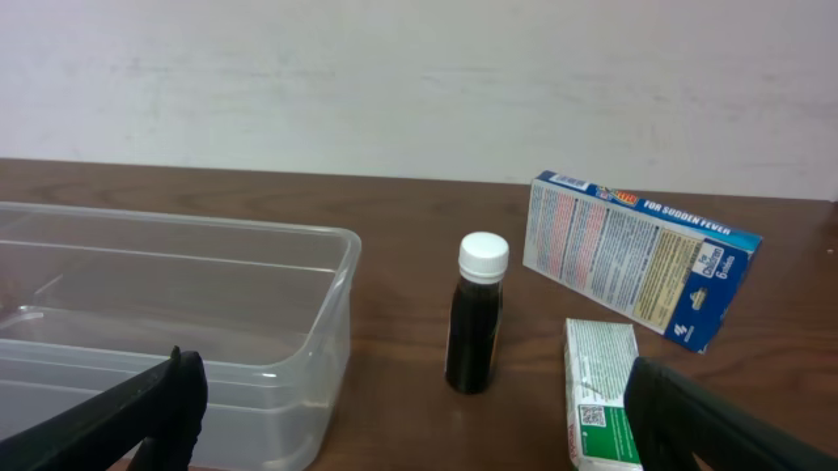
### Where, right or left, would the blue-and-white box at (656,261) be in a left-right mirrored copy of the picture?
Left.

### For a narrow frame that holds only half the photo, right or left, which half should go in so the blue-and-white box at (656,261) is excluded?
Left.

